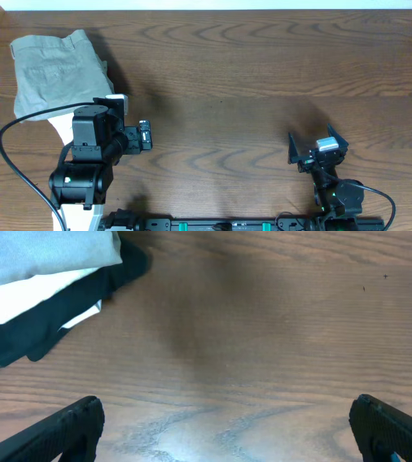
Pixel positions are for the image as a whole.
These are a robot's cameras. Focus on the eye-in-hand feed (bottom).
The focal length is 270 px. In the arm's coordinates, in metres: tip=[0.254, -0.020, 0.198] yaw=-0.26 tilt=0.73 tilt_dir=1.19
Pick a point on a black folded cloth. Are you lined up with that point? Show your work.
Black folded cloth: pixel (56, 319)
Spot straight below the gripper: (206, 396)
Error right in the picture ≈ -0.130 m
Error up in the picture ≈ 0.062 m
Picture right, in the arm's axes = (cos(yaw), sin(yaw)) = (cos(-0.26), sin(-0.26)) = (0.966, -0.257)
Picture up, in the arm's axes = (-sin(yaw), cos(yaw)) = (0.257, 0.966)
Move = error right × picture right + error up × picture up = -0.130 × (0.966, -0.257) + 0.062 × (0.257, 0.966) = (-0.110, 0.093) m
Target = tip + move = (0.254, -0.020) + (-0.110, 0.093) = (0.144, 0.073) m
Length of the move = √((-0.110)² + 0.093²) = 0.144 m
Lined up (within 0.02 m)? 0.144 ≥ 0.02, so no
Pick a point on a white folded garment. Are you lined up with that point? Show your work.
White folded garment: pixel (27, 294)
Spot straight below the gripper: (206, 396)
Error right in the picture ≈ -0.137 m
Error up in the picture ≈ 0.073 m
Picture right, in the arm's axes = (cos(yaw), sin(yaw)) = (cos(-0.26), sin(-0.26)) = (0.966, -0.257)
Picture up, in the arm's axes = (-sin(yaw), cos(yaw)) = (0.257, 0.966)
Move = error right × picture right + error up × picture up = -0.137 × (0.966, -0.257) + 0.073 × (0.257, 0.966) = (-0.114, 0.106) m
Target = tip + move = (0.254, -0.020) + (-0.114, 0.106) = (0.140, 0.086) m
Length of the move = √((-0.114)² + 0.106²) = 0.156 m
Lined up (within 0.02 m)? 0.156 ≥ 0.02, so no
